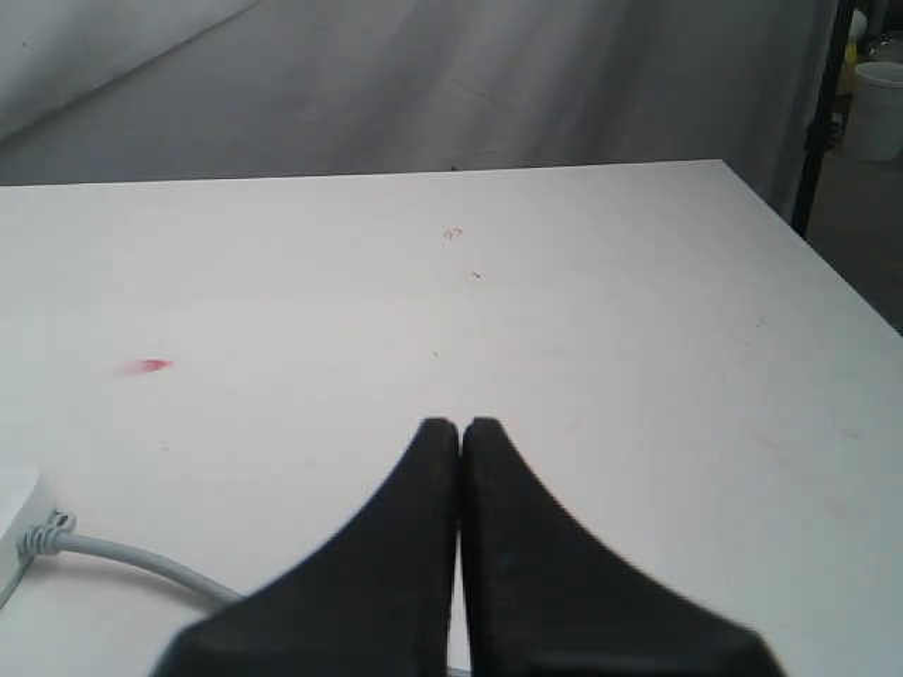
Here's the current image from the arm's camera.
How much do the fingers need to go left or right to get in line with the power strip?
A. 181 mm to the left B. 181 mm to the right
A
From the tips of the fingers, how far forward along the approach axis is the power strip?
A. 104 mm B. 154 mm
B
